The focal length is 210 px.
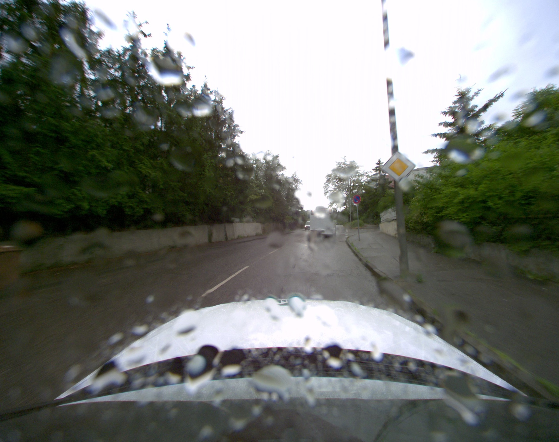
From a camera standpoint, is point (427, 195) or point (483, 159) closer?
point (483, 159)

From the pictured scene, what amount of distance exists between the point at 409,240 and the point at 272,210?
64.1ft

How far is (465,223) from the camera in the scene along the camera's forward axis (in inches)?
251

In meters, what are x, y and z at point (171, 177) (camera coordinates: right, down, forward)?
(-5.64, -2.07, 10.50)

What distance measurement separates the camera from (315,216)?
19.2m

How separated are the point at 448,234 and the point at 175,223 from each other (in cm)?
1388

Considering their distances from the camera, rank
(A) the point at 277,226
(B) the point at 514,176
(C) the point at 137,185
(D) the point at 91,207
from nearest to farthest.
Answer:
(B) the point at 514,176, (D) the point at 91,207, (C) the point at 137,185, (A) the point at 277,226

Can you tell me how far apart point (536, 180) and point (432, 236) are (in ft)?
14.4

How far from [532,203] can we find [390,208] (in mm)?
10895

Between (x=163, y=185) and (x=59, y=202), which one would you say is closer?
(x=59, y=202)

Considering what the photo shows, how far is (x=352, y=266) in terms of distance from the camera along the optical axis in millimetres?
6972

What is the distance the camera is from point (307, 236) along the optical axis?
2015 centimetres

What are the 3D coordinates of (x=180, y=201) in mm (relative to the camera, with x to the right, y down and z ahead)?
(-5938, -1013, 12066)

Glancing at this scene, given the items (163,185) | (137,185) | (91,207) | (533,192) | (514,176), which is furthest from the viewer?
(163,185)

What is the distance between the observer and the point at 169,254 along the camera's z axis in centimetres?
983

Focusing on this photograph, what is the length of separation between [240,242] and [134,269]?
9.04 m

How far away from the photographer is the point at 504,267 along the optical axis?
523cm

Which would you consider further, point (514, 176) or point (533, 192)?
point (514, 176)

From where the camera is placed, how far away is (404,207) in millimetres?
13151

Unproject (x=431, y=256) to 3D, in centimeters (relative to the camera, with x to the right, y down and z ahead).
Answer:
(515, 125, 728)

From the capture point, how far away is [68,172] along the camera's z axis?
6194 millimetres

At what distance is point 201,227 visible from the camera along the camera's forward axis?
1506cm

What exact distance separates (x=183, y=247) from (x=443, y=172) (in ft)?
45.1
